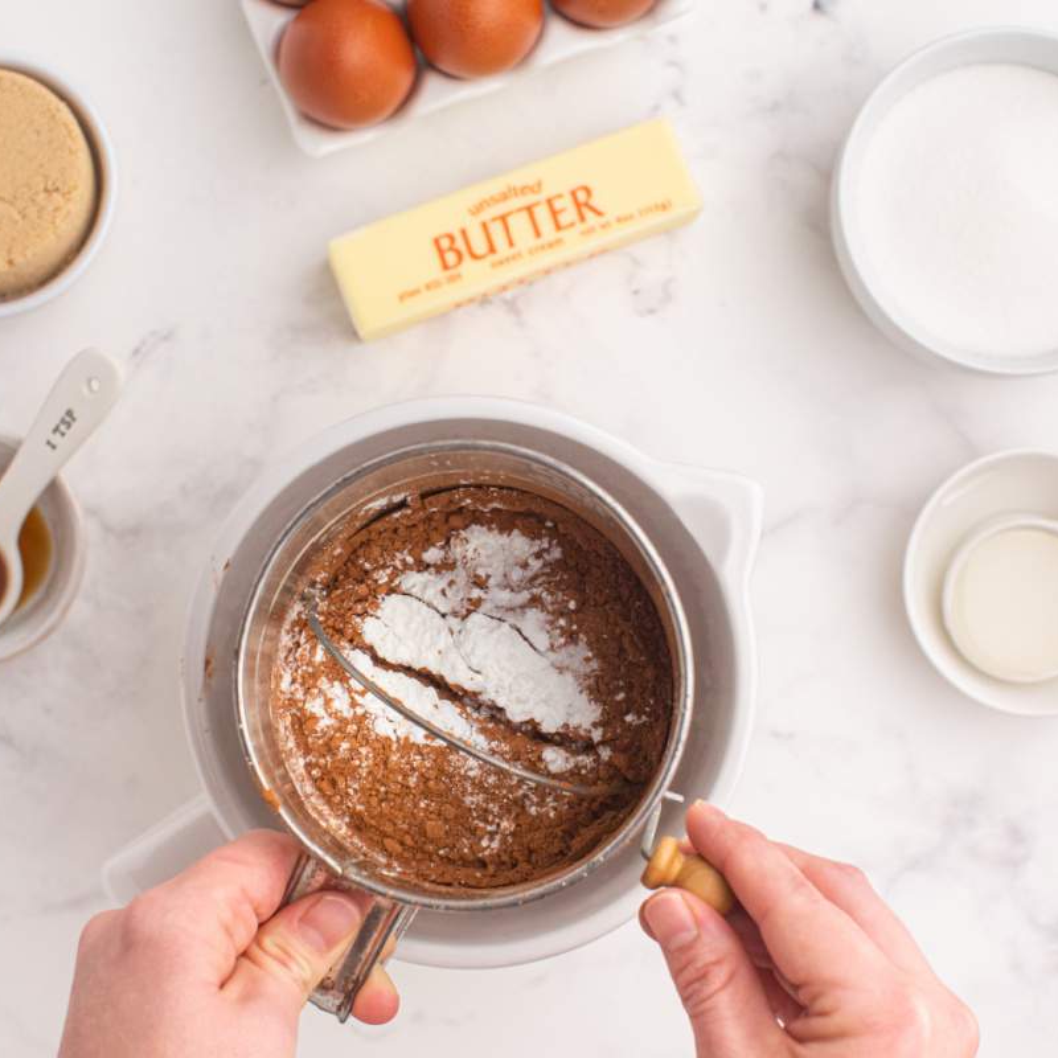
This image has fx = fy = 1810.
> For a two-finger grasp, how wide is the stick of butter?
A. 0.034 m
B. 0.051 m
A.
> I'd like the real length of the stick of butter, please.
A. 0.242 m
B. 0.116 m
B.
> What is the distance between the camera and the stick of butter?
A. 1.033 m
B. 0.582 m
B.
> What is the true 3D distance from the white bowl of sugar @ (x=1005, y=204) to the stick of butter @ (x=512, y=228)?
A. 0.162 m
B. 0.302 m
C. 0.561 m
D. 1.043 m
A.
